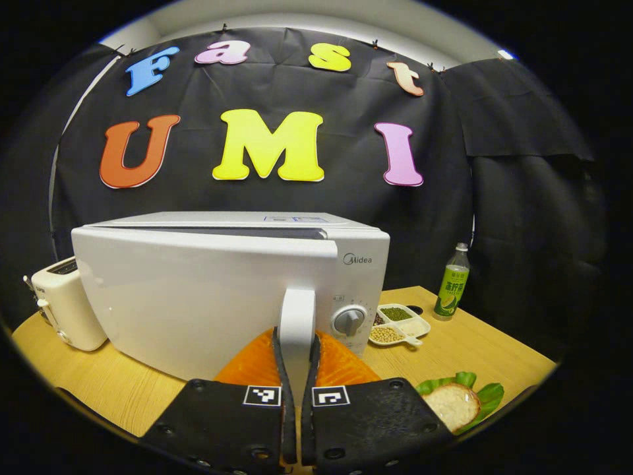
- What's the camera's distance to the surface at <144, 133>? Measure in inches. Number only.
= 16.6
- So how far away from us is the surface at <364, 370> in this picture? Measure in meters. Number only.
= 0.084
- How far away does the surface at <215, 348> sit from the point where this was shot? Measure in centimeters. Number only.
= 14.7
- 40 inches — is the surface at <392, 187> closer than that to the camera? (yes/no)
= yes
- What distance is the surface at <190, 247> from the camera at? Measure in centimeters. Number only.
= 12.5
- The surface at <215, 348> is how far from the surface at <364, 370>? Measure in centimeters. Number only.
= 13.5
